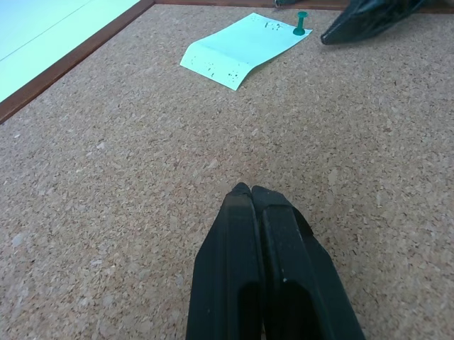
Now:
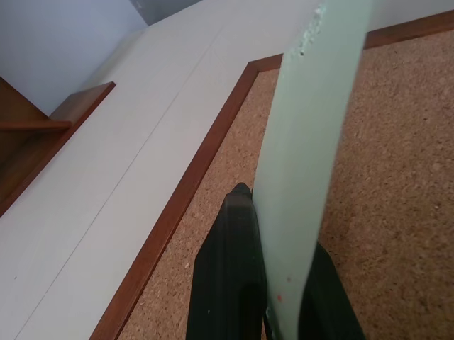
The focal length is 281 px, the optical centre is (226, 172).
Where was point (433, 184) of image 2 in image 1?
[224, 100]
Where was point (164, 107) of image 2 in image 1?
[61, 14]
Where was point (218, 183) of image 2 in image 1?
[76, 79]
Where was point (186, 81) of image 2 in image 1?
out of view
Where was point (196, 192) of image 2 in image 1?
[53, 83]
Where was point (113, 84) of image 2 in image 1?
out of view
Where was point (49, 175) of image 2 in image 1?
out of view
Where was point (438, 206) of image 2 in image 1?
[219, 113]
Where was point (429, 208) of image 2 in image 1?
[213, 113]
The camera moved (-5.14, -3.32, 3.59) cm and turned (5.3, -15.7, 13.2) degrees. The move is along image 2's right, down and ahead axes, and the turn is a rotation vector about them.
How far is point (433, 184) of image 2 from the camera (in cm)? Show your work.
Same point in image 1: (224, 100)
Lens distortion: small
Without the rotation = (224, 100) rotated by (-5.3, 15.7, -13.2) degrees = (288, 119)
Shift in x = 288 − 433 = -145 px
Pixels from centre = 288 − 226 = 62 px
Depth = (focal length × move right − pixels from centre × move ahead) / shift = (281 × (-5.14) − 62 × 3.59) / (-145) = (-1444.34 − 222.58) / (-145) = -1666.92 / (-145) = 11.5 cm
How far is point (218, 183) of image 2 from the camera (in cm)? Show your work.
Same point in image 1: (76, 79)
Lens distortion: small
Without the rotation = (76, 79) rotated by (-5.3, 15.7, -13.2) degrees = (154, 139)
Shift in x = 154 − 218 = -64 px
Pixels from centre = 154 − 226 = -72 px
Depth = (focal length × move right − pixels from centre × move ahead) / shift = (281 × (-5.14) − (-72) × 3.59) / (-64) = (-1444.34 − (-258.48)) / (-64) = -1185.86 / (-64) = 18.5 cm
